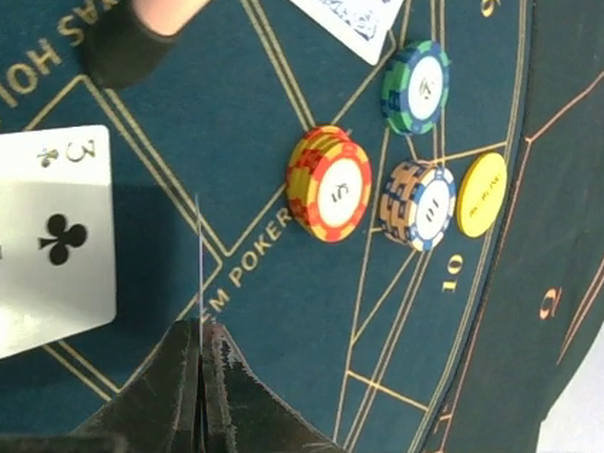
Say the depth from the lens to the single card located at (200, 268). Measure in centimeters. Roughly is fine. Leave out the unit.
22
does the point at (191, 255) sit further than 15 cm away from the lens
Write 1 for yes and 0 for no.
1
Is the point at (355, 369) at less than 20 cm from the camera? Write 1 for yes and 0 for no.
0
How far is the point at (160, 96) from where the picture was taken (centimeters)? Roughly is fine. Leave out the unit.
19
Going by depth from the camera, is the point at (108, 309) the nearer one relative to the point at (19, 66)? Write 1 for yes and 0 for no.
0
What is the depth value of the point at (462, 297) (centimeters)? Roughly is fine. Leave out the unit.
39
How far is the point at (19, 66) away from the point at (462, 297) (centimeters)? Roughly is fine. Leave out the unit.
31
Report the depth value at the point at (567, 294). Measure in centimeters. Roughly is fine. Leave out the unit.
56
